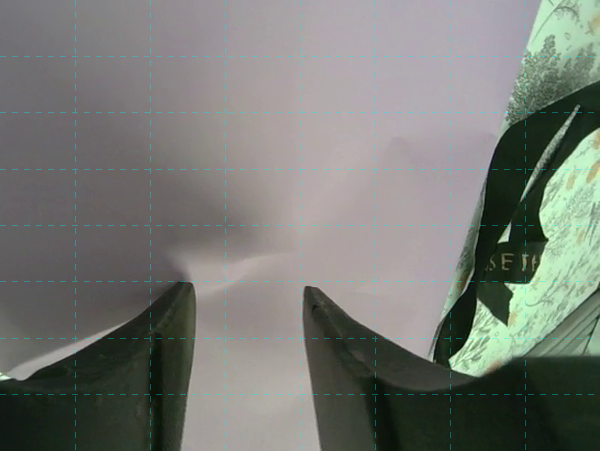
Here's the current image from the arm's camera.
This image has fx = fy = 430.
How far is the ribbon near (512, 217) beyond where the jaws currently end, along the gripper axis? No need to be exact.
Around 11 cm

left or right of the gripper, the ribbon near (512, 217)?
Right

